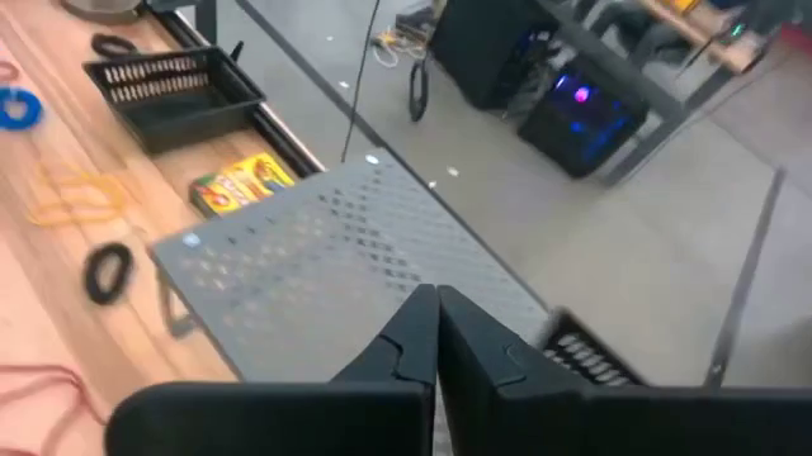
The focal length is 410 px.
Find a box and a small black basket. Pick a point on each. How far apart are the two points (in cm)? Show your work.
Box: pixel (255, 177), depth ≈ 45.2 cm
Small black basket: pixel (182, 95), depth ≈ 51.8 cm
Offset in the image plane ≈ 16.5 cm
Depth offset = 51.8 - 45.2 = 6.6 cm
Total distance = √(offset in the image plane² + depth offset²) = √(16.5² + 6.6²) = 17.8 cm
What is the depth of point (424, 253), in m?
0.330
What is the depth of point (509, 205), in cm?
195.6
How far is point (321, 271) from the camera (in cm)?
28.8
